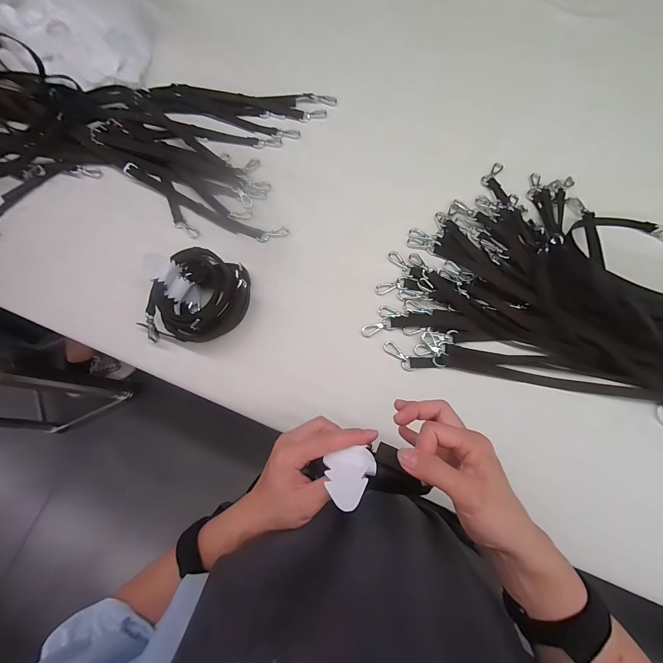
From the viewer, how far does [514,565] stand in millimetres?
244

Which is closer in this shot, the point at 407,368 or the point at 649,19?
the point at 407,368

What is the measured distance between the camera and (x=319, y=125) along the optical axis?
0.631 meters

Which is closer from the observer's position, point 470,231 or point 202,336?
point 202,336

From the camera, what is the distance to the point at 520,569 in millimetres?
240

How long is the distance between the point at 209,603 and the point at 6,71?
1071mm

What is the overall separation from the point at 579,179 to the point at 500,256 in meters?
0.416

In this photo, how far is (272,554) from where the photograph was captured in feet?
0.873

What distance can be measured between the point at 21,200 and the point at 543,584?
944 mm

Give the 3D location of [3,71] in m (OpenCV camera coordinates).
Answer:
(-0.715, -0.567, 0.678)

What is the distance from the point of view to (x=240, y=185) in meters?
0.588

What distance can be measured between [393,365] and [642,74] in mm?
909

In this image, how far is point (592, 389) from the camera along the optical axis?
0.483 meters

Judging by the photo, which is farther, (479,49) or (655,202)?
(479,49)

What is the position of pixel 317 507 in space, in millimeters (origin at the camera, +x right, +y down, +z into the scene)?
(-11, 152, 277)

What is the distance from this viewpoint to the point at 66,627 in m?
0.290

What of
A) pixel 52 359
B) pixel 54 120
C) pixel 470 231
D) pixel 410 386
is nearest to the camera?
pixel 410 386

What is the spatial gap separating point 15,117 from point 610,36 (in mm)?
1371

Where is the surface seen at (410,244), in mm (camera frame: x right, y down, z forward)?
(138, -152, 540)

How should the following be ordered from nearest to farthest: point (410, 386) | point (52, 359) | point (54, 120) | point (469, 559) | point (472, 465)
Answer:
1. point (472, 465)
2. point (469, 559)
3. point (410, 386)
4. point (54, 120)
5. point (52, 359)

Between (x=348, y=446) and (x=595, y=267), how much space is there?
45.0 centimetres

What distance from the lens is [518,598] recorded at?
25.4 centimetres

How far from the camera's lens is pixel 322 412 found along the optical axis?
1.604 ft
